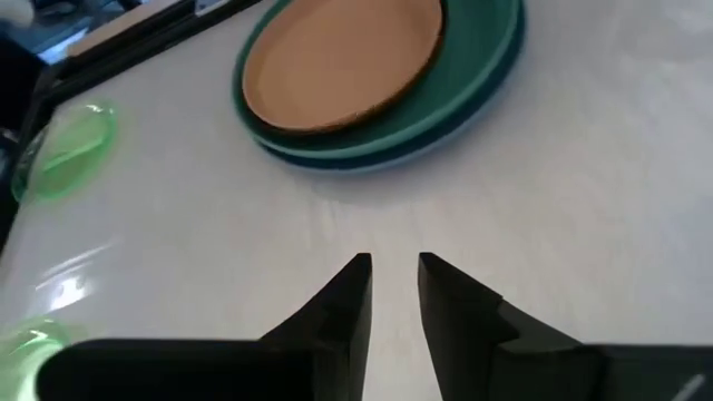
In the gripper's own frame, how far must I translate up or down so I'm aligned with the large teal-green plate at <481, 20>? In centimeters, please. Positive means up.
9
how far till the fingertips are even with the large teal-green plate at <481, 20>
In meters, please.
0.21
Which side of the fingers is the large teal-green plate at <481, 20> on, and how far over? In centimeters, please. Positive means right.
8
